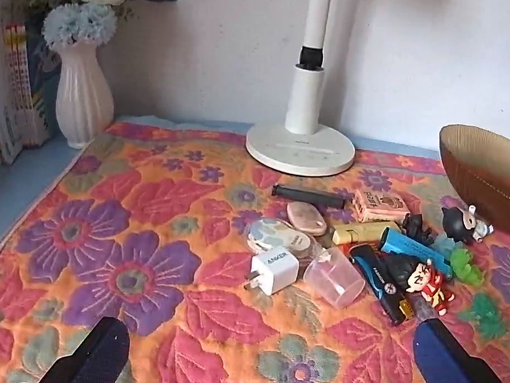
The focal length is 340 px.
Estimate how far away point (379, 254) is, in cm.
30.6
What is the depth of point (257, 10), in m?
0.46
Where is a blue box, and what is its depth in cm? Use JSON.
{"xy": [411, 245], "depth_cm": 31.0}
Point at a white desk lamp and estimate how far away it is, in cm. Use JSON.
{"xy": [300, 145], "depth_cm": 46.7}
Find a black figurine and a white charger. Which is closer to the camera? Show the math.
Black figurine: pixel (464, 223), depth ≈ 33.4 cm
White charger: pixel (274, 265), depth ≈ 26.5 cm
Depths: 26.5 < 33.4
Closer: white charger
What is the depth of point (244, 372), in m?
0.21
